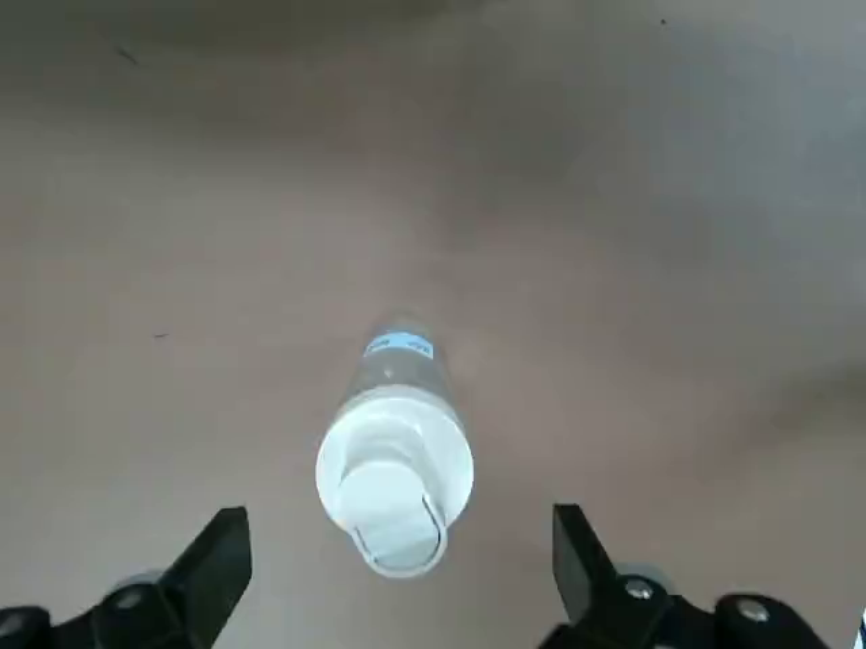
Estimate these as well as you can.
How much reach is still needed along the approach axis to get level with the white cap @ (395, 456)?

13 millimeters

